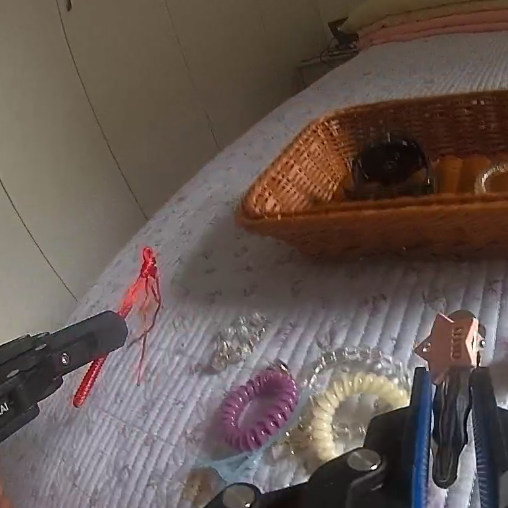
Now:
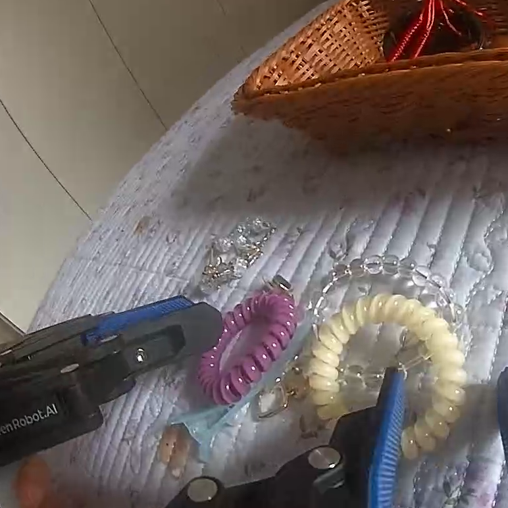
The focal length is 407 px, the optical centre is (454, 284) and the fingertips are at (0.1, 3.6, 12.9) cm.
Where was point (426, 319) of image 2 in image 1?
[392, 390]
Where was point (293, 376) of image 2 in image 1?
[298, 431]
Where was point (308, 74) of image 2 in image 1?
[291, 193]
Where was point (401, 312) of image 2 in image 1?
[375, 385]
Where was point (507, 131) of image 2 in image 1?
[447, 250]
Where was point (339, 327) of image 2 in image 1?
[332, 396]
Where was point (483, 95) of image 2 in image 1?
[428, 229]
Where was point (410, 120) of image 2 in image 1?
[374, 242]
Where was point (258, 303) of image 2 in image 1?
[266, 379]
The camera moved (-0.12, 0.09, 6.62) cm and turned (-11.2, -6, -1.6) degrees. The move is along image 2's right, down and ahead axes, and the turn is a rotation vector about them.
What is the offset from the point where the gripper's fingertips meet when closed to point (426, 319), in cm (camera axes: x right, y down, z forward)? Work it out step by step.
In image 1: (392, 390)
Lens distortion: too large to triangulate
Depth ≈ 13.2 cm
Right of the camera = (x − centre x) × depth ÷ focal length = (426 − 454) × 13.2 ÷ 407 = -0.9 cm
Down from the camera = (y − centre y) × depth ÷ focal length = (319 − 284) × 13.2 ÷ 407 = 1.1 cm
Offset = (right, down, depth) − fingertips = (-0.9, 1.1, 13.2) − (0.1, 3.6, 12.9) = (-1.0, -2.5, 0.3) cm
Would closing now pinch that exact spot? no
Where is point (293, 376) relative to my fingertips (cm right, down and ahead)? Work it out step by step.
In image 1: (298, 431)
Lens distortion: too large to triangulate
Depth ≈ 14.5 cm
Right of the camera ≈ -6.2 cm
Down from the camera ≈ 3.5 cm
Offset = (right, down, depth) − fingertips = (-6.2, 3.5, 14.5) − (0.1, 3.6, 12.9) = (-6.3, -0.1, 1.6) cm
Would closing now pinch that exact spot? no
